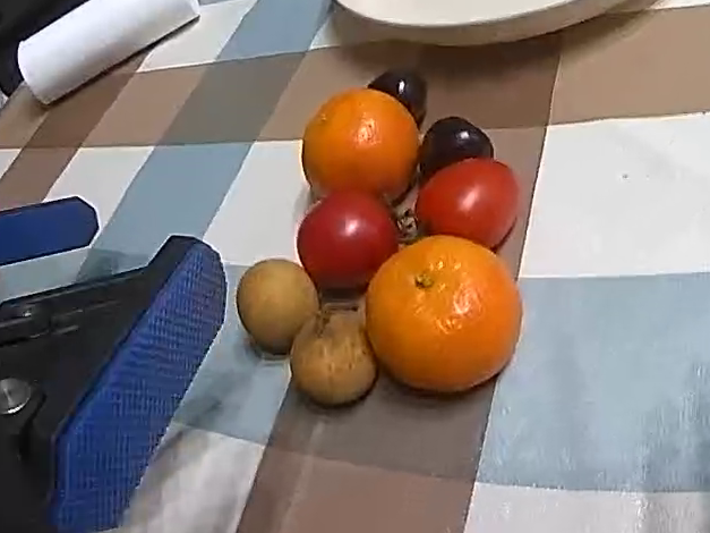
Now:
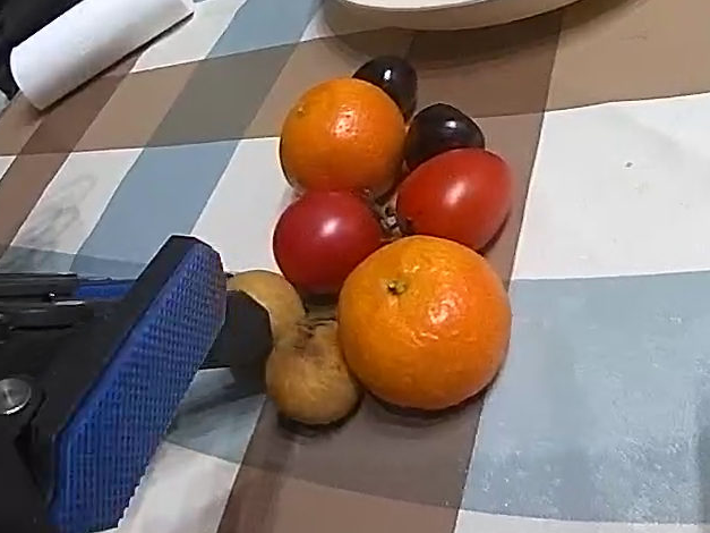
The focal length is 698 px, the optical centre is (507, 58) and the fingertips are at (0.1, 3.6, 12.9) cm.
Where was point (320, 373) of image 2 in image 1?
[337, 355]
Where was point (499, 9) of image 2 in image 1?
[506, 29]
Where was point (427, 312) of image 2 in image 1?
[452, 304]
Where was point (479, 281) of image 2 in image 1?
[497, 278]
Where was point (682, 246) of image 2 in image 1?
[673, 251]
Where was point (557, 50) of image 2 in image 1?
[558, 68]
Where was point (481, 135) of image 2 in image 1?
[491, 145]
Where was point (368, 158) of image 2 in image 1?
[386, 164]
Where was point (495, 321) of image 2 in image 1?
[510, 313]
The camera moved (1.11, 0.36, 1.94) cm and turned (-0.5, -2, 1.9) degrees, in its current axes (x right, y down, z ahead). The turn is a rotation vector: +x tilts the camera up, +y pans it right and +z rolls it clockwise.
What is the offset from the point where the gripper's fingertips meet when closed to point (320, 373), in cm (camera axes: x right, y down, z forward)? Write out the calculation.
In image 1: (337, 355)
Lens distortion: too large to triangulate
Estimated depth: about 14.9 cm
Right of the camera: about -4.4 cm
Down from the camera: about 7.5 cm
From the fingertips = (right, down, depth) - fingertips = (-4.4, 7.5, 14.9) - (0.1, 3.6, 12.9) = (-4.5, 3.9, 2.0) cm
If I closed now, would that point be between the fingertips? no
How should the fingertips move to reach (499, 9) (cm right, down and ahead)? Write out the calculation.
In image 1: (506, 29)
Lens distortion: small
With the camera's turn undone = (506, 29) rotated by (0.5, 2, -1.9) degrees = (529, 23)
Shift in x = 529 - 499 = 30 px
Pixels from centre = 529 - 507 = 22 px
Depth = (focal length * move right - pixels from centre * move ahead) / shift = (698 * 1.11 - 22 * 1.94) / 30 = (774.78 - 42.68) / 30 = 732.1 / 30 = 24.4 cm
Right of the camera = (x - centre x) * depth / focal length = (499 - 507) * 24.4 / 698 = -0.3 cm
Down from the camera = (y - centre y) * depth / focal length = (9 - 58) * 24.4 / 698 = -1.7 cm
From the fingertips = (right, down, depth) - fingertips = (-0.3, -1.7, 24.4) - (0.1, 3.6, 12.9) = (-0.4, -5.3, 11.5) cm
If I closed now, would that point be between the fingertips? no
